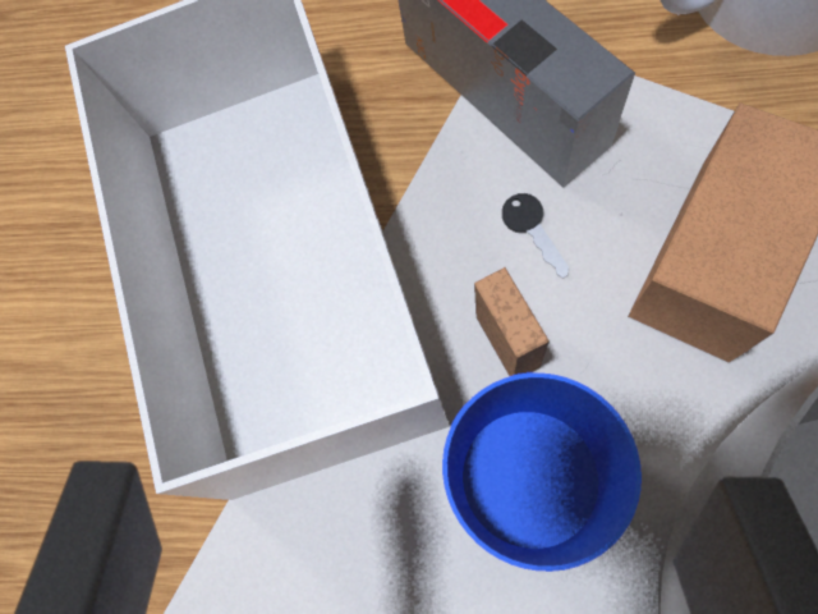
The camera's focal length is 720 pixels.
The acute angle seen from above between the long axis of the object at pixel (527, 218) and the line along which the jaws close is 52°.
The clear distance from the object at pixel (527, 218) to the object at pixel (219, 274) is 0.054 meters.
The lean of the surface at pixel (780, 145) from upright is 90°.
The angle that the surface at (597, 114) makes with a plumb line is 1°.
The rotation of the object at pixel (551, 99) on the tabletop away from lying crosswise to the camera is 49°.
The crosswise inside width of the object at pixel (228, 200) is 0.095 meters.
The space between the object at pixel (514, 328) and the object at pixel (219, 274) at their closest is 0.027 meters.
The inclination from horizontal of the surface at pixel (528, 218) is 0°.
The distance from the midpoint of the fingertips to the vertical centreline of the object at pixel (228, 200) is 0.141 meters.
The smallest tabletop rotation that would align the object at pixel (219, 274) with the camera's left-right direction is 72°.
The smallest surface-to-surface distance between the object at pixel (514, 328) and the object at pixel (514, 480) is 0.009 meters.
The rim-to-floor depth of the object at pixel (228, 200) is 0.074 meters.
